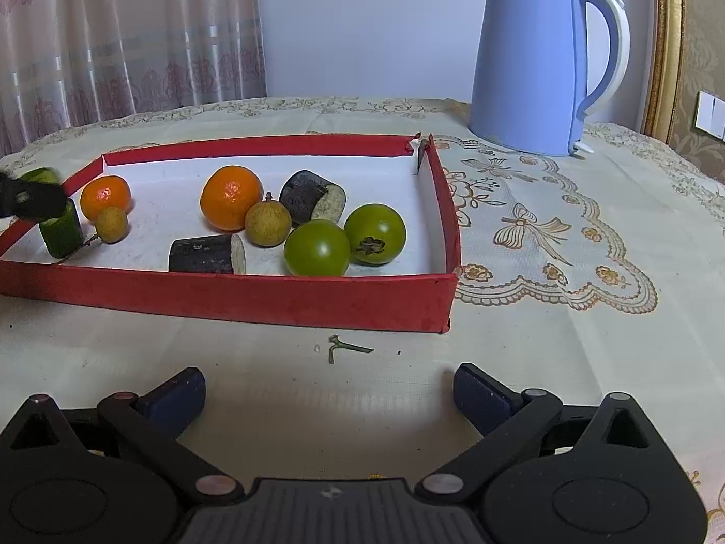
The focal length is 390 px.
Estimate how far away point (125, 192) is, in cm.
27.5
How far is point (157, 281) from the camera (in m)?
0.171
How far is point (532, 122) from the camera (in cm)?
37.9
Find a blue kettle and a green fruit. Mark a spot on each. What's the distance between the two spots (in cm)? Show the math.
Blue kettle: at (530, 100), depth ≈ 36.7 cm
Green fruit: at (317, 250), depth ≈ 19.0 cm
Difference across the image ≈ 30.2 cm
Depth difference = 36.7 - 19.0 = 17.7 cm
Distance = sqrt(difference across the image^2 + depth difference^2) = sqrt(30.2^2 + 17.7^2) = 35.0 cm
